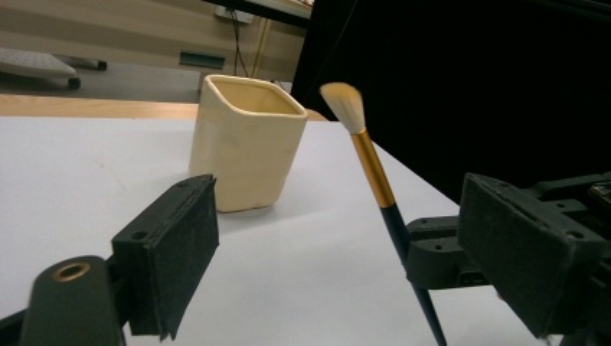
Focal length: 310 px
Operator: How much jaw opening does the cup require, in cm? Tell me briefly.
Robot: Width-wise, the cup comes in at 9.4cm.
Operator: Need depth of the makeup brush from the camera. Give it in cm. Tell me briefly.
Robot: The distance between the lens and the makeup brush is 11.0cm.
